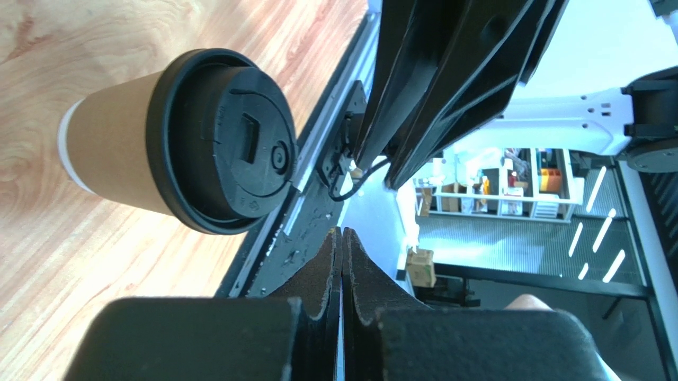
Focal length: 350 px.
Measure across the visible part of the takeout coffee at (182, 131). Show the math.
Real span ≈ 8.0 cm
Edge pixels: (154, 211), (212, 48)
Span in the image = √((212 − 154)² + (211 − 48)²) = 173 px
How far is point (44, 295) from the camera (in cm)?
17.4
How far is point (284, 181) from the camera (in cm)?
18.7
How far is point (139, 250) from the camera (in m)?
0.221
